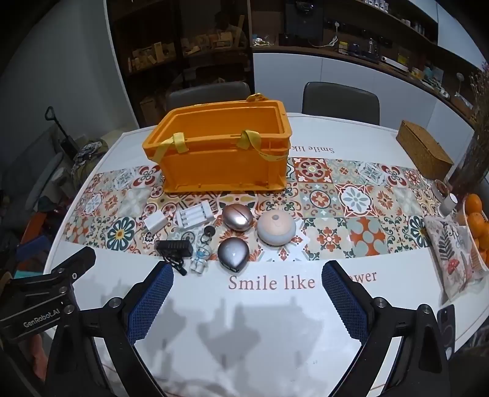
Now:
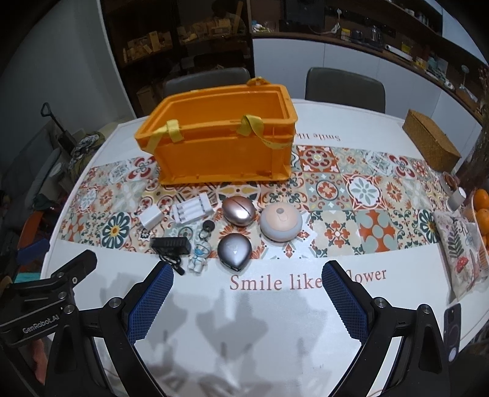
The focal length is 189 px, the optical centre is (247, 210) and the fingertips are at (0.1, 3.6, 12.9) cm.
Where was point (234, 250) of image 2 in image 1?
[233, 252]
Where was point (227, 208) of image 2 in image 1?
[227, 215]
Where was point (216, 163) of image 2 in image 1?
[217, 173]
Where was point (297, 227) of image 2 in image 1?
[291, 233]
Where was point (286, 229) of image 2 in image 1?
[281, 234]
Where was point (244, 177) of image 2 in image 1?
[243, 186]
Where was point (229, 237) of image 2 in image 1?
[228, 241]
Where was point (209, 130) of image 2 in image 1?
[211, 143]
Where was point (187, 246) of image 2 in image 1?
[189, 249]
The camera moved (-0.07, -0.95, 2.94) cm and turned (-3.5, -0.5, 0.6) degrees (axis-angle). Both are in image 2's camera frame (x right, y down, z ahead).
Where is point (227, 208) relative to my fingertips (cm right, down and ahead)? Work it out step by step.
In image 1: (227, 215)
Lens distortion: small
Corrected for the turn = (227, 215) rotated by (3.5, 0.5, -0.6) degrees = (229, 204)
Parallax in y = 204 − 208 = -4 px, too small to triangulate
Depth by eye ≈ 32.7 cm
Right of the camera = (x − centre x) × depth / focal length = (227 − 247) × 32.7 / 189 = -3.5 cm
Down from the camera = (y − centre y) × depth / focal length = (208 − 210) × 32.7 / 189 = -0.3 cm
From the fingertips = (right, down, depth) − fingertips = (-3.5, -0.3, 32.7) − (0.1, 3.6, 12.9) = (-3.6, -3.9, 19.8) cm
Is that point where the fingertips would close? no
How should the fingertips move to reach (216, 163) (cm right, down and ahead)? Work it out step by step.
In image 1: (217, 173)
Lens distortion: small
Corrected for the turn = (217, 173) rotated by (3.5, 0.5, -0.6) degrees = (218, 161)
Parallax in x = 218 − 216 = 2 px, too small to triangulate
Depth by eye ≈ 35.7 cm
Right of the camera ≈ -5.9 cm
Down from the camera ≈ -9.2 cm
From the fingertips = (right, down, depth) − fingertips = (-5.9, -9.2, 35.7) − (0.1, 3.6, 12.9) = (-6.0, -12.8, 22.8) cm
Is that point where the fingertips would close? no
